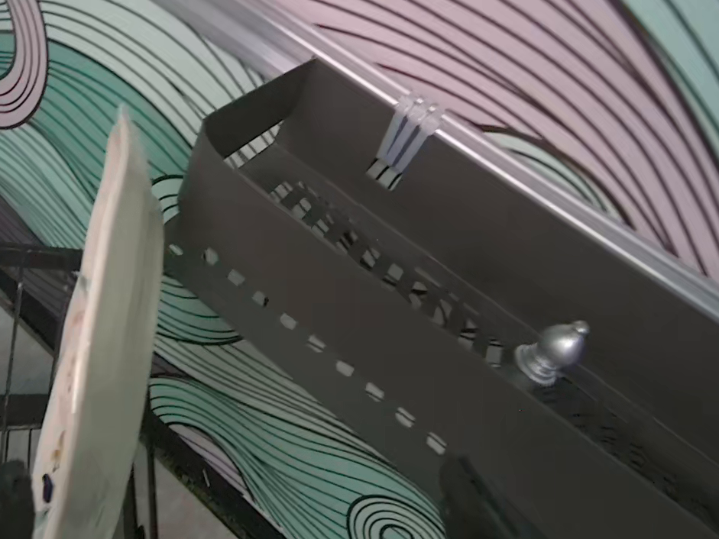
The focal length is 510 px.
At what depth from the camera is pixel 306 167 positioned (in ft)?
0.971

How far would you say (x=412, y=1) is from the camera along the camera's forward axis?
274 millimetres

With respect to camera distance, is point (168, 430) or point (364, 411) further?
point (168, 430)

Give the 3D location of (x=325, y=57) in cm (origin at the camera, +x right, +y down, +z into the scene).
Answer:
(-1.8, -10.5, 26.5)

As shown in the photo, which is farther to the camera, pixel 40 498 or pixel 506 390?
pixel 506 390

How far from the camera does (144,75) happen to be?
350 millimetres

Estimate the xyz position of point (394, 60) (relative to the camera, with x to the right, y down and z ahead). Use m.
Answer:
(0.019, -0.111, 0.292)

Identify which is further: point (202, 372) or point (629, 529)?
point (202, 372)

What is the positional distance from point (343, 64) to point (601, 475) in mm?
195

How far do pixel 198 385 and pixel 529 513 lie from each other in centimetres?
36.3

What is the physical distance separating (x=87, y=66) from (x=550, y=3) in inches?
12.71

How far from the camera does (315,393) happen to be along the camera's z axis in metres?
0.203

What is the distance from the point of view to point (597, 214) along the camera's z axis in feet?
0.933

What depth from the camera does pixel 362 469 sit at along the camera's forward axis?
46.6cm

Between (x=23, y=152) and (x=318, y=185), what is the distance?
335 mm

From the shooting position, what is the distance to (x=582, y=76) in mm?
272

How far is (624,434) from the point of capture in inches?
11.34

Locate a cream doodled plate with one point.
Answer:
[107,343]
